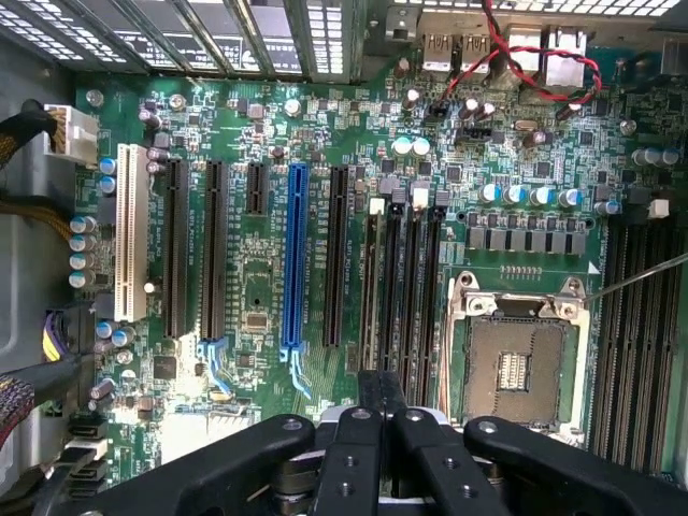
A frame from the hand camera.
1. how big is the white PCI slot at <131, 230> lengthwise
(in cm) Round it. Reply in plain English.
The span of the white PCI slot at <131, 230> along its longest direction is 8 cm.
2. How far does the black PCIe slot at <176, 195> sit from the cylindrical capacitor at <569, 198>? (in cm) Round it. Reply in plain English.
As the crow flies, the cylindrical capacitor at <569, 198> to the black PCIe slot at <176, 195> is 19 cm.
